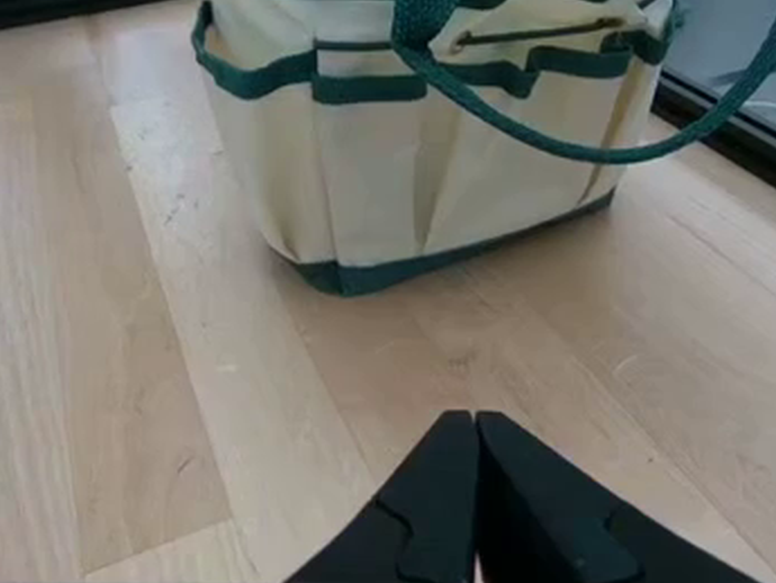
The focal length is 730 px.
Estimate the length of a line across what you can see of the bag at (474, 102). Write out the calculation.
Real span ≈ 17.7 cm
Edge pixels: (210, 96), (737, 109)
Span in the image = √((737 − 210)² + (109 − 96)²) = 527 px
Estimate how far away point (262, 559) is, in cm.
22.3
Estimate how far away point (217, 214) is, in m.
0.373
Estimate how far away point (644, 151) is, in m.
0.233
